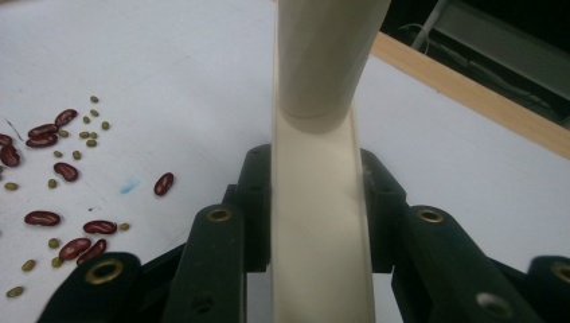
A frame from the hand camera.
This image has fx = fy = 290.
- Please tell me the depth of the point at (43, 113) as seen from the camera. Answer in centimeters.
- 19.9 centimeters.
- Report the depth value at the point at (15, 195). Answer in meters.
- 0.163 meters.
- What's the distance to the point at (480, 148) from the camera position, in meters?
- 0.265 meters.
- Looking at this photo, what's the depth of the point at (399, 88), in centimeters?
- 29.5 centimeters.
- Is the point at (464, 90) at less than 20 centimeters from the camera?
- No.
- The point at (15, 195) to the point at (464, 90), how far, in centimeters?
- 42.0 centimeters.
